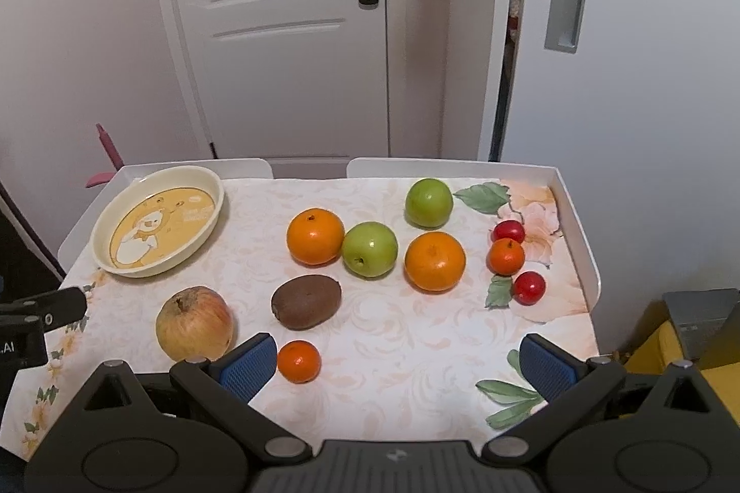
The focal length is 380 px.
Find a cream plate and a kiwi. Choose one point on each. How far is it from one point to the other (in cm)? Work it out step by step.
Cream plate: at (167, 213), depth ≈ 44.9 cm
Kiwi: at (303, 302), depth ≈ 32.3 cm
Offset in the image plane ≈ 24.8 cm
Depth offset = 44.9 - 32.3 = 12.6 cm
Total distance = √(offset in the image plane² + depth offset²) = √(24.8² + 12.6²) = 27.8 cm
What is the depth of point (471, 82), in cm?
57.7
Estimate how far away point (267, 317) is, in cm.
34.9
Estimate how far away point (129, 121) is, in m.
0.97
